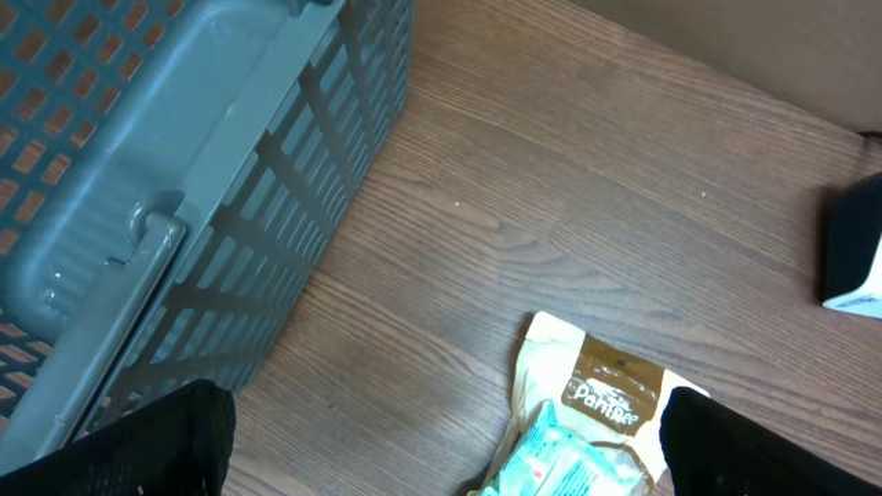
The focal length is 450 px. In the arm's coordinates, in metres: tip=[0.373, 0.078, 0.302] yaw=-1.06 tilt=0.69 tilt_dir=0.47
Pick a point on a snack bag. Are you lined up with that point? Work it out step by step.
Snack bag: at (593, 391)
Spot straight below the gripper: (428, 366)
Error right in the picture ≈ 0.129 m
Error up in the picture ≈ -0.017 m
Picture right, in the arm's axes = (cos(yaw), sin(yaw)) = (cos(-1.06), sin(-1.06)) = (0.489, -0.872)
Picture up, in the arm's axes = (-sin(yaw), cos(yaw)) = (0.872, 0.489)
Move = error right · picture right + error up · picture up = 0.129 · (0.489, -0.872) + (-0.017) · (0.872, 0.489) = (0.048, -0.121) m
Target = tip + move = (0.373, 0.078) + (0.048, -0.121) = (0.421, -0.043) m
Length of the move = √(0.048² + (-0.121)²) = 0.130 m
Lined up (within 0.02 m)? 0.130 ≥ 0.02, so no
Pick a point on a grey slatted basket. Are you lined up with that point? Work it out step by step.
Grey slatted basket: at (200, 110)
Spot straight below the gripper: (428, 366)
Error right in the picture ≈ -0.219 m
Error up in the picture ≈ 0.233 m
Picture right, in the arm's axes = (cos(yaw), sin(yaw)) = (cos(-1.06), sin(-1.06)) = (0.489, -0.872)
Picture up, in the arm's axes = (-sin(yaw), cos(yaw)) = (0.872, 0.489)
Move = error right · picture right + error up · picture up = -0.219 · (0.489, -0.872) + 0.233 · (0.872, 0.489) = (0.096, 0.305) m
Target = tip + move = (0.373, 0.078) + (0.096, 0.305) = (0.469, 0.383) m
Length of the move = √(0.096² + 0.305²) = 0.320 m
Lined up (within 0.02 m)? 0.320 ≥ 0.02, so no
